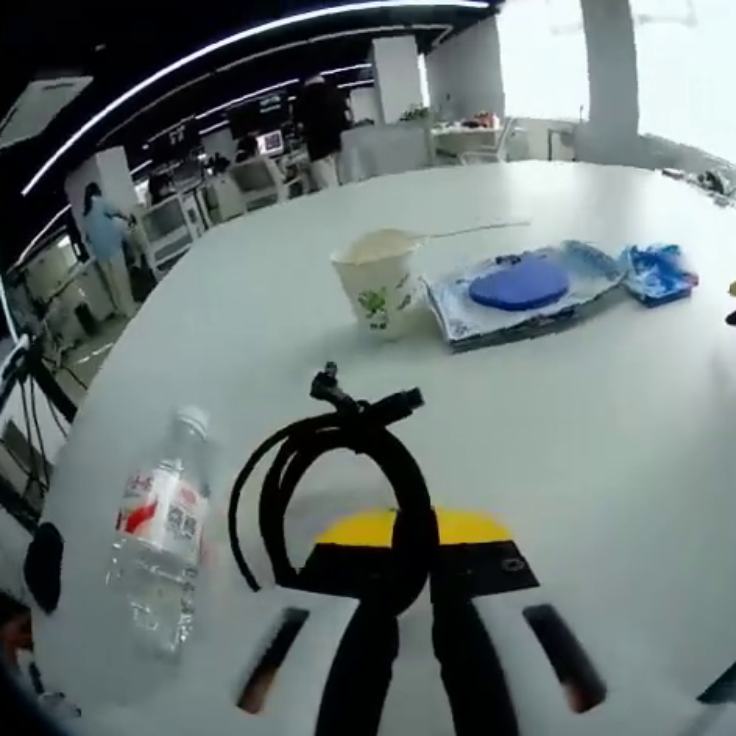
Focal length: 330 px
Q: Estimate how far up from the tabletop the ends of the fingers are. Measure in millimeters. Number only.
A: 61
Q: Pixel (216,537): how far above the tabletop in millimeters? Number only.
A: 0
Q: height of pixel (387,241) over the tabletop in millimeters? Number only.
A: 74
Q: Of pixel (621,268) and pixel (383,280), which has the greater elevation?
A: pixel (383,280)
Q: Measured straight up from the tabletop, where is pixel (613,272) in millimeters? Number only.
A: 26
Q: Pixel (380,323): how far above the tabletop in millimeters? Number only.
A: 22
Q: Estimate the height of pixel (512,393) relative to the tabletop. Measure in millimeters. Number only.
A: 0
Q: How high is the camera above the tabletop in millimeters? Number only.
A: 181
